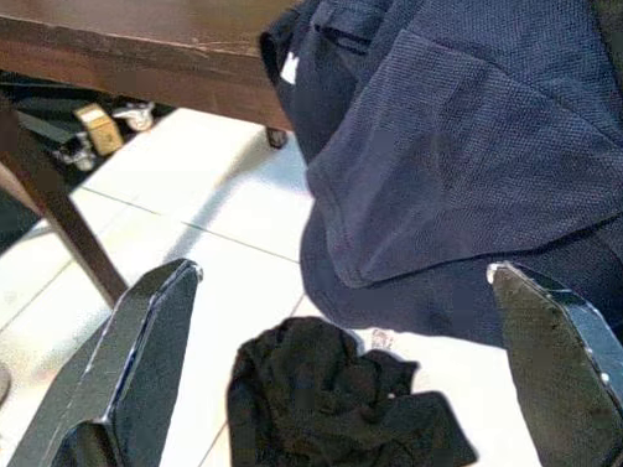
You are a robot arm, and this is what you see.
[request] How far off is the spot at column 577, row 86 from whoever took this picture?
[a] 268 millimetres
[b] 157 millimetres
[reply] [b] 157 millimetres
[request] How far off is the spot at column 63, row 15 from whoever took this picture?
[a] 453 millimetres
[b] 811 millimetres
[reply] [a] 453 millimetres
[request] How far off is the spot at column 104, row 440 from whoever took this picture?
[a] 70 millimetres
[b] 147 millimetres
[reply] [a] 70 millimetres
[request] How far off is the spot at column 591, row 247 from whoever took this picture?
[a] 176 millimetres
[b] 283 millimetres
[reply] [a] 176 millimetres
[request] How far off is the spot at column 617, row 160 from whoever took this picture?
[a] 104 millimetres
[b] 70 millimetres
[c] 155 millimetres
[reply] [c] 155 millimetres
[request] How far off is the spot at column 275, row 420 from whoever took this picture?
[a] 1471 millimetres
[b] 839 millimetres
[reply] [b] 839 millimetres
